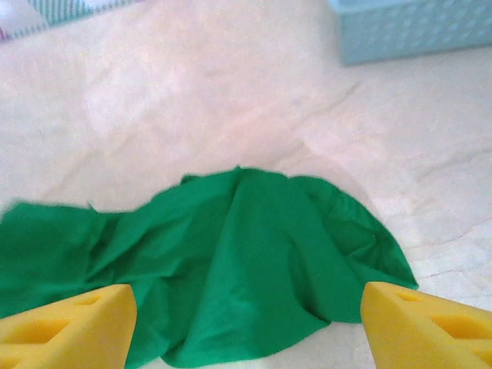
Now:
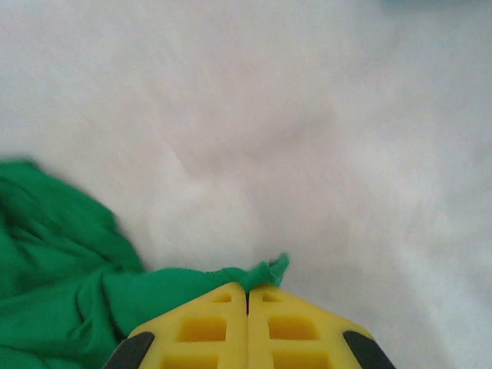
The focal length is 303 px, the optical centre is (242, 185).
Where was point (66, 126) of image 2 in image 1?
[70, 153]
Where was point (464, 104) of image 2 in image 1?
[406, 139]
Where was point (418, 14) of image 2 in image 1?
[367, 72]
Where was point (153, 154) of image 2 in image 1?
[146, 177]
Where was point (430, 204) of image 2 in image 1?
[382, 218]
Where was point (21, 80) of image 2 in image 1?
[35, 114]
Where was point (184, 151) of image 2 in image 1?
[174, 175]
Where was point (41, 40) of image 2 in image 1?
[58, 83]
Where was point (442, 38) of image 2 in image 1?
[386, 89]
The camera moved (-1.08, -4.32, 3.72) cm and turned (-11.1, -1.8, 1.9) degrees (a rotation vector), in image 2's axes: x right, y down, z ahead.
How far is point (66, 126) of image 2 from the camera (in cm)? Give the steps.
Match in image 1: (70, 153)
Lens distortion: small
With the camera's turn undone = (70, 153) rotated by (11.1, 1.8, -1.9) degrees = (74, 99)
Shift in y = 99 − 126 = -27 px
Pixels from centre = 99 − 185 = -86 px
Depth = (focal length × move down − pixels from centre × move ahead) / shift = (303 × (-4.32) − (-86) × 3.72) / (-27) = (-1308.96 − (-319.92)) / (-27) = -989.04 / (-27) = 36.6 cm
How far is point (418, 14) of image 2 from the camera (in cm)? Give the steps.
Match in image 1: (367, 72)
Lens distortion: small
With the camera's turn undone = (367, 72) rotated by (11.1, 1.8, -1.9) degrees = (386, -8)
Shift in x = 386 − 418 = -32 px
Pixels from centre = 386 − 242 = 144 px
Depth = (focal length × move right − pixels from centre × move ahead) / shift = (303 × (-1.08) − 144 × 3.72) / (-32) = (-327.24 − 535.68) / (-32) = -862.92 / (-32) = 27.0 cm
